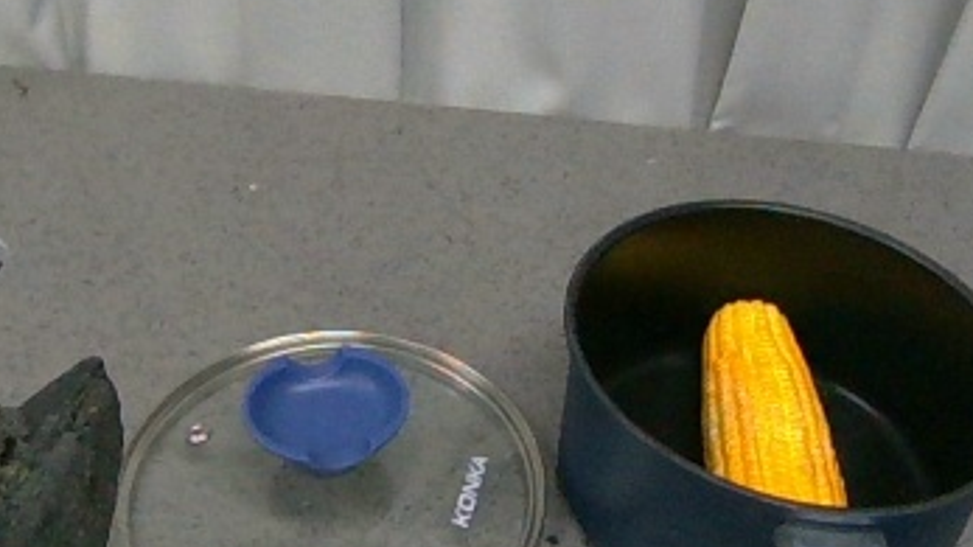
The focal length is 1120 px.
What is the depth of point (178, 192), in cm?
62.7
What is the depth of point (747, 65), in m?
0.688
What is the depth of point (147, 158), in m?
0.655
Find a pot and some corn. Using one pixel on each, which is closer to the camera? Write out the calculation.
Pot: pixel (921, 382), depth ≈ 47.2 cm
Corn: pixel (766, 433), depth ≈ 41.2 cm
Compare the depths: 41.2 < 47.2
Closer: corn
